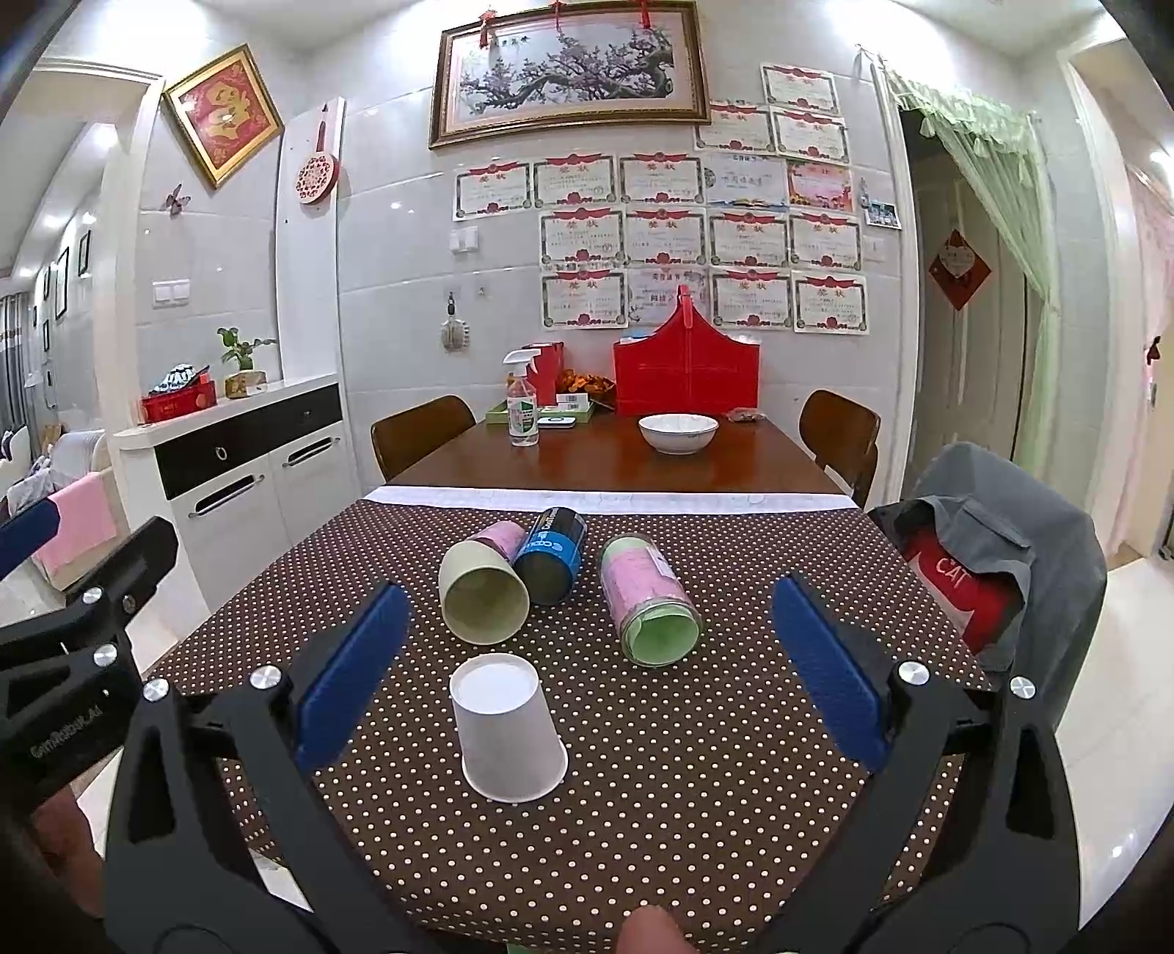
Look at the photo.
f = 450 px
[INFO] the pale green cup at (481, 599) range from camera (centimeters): 42
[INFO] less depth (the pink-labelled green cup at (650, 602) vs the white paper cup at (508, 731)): white paper cup
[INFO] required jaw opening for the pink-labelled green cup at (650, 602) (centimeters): 7
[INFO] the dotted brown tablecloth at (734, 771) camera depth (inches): 9
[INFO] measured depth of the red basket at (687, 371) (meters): 1.23
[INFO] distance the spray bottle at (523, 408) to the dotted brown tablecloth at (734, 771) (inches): 34
